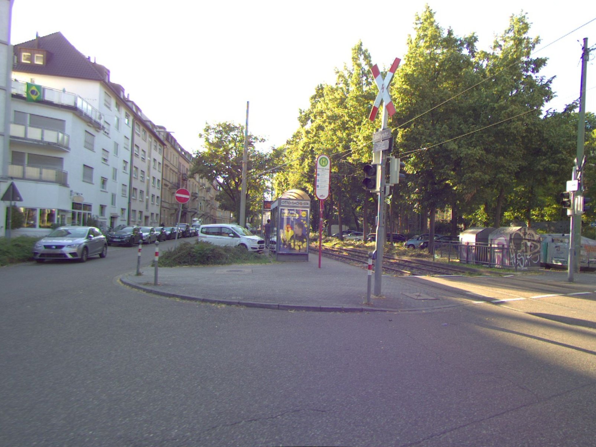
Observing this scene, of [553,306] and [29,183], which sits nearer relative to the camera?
[553,306]

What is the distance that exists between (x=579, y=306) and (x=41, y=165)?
110 ft

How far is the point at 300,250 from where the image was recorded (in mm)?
15559

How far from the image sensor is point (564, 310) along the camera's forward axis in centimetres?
697

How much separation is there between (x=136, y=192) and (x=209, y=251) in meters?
41.2

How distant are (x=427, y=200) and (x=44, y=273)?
19.7m

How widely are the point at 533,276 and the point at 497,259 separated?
2.63 m

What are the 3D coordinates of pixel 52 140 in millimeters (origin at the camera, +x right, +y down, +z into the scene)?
(-18915, -6127, 29080)

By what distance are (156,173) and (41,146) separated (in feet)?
104

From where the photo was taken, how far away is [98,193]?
3796 cm

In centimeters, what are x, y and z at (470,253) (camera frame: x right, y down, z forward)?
(808, 133, 1689)

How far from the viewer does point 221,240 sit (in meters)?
21.2

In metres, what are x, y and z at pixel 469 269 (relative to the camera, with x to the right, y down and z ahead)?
(7.67, 1.95, 16.03)

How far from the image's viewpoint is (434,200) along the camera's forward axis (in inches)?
894

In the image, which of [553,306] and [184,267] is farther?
[184,267]

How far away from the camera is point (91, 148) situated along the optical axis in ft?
117

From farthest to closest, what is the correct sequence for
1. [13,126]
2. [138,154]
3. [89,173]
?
1. [138,154]
2. [89,173]
3. [13,126]

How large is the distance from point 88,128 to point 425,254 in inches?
1248

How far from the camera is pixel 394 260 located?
18.3m

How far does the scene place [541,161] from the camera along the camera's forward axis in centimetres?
2012

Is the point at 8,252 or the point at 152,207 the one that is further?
the point at 152,207

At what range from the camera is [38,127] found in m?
28.6

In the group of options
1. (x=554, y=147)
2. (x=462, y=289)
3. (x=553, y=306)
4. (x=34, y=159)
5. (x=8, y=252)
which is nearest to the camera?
(x=553, y=306)
